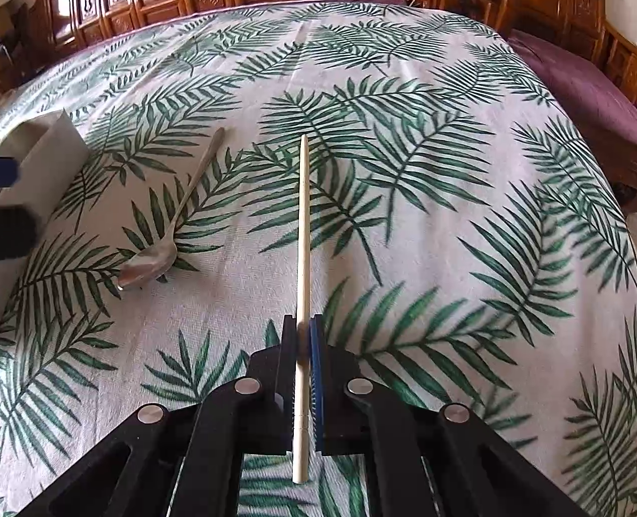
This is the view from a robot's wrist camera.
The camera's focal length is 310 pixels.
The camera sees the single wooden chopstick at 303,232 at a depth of 0.149 m.
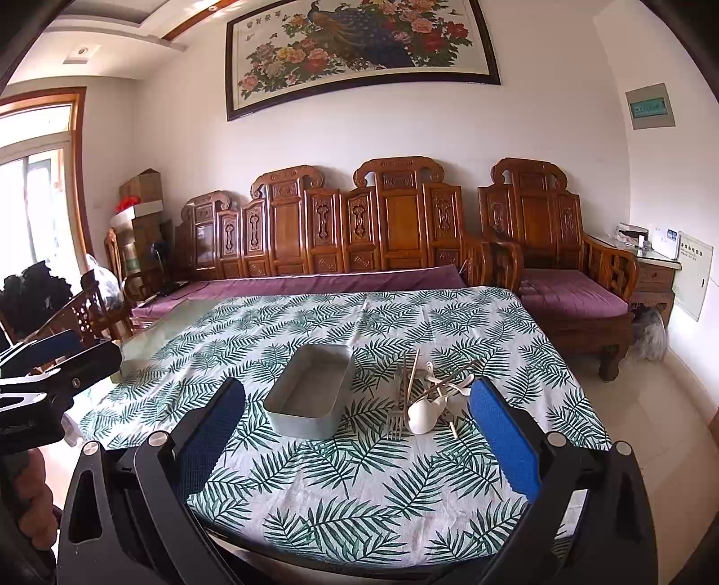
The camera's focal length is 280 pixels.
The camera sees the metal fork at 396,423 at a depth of 0.423 m.
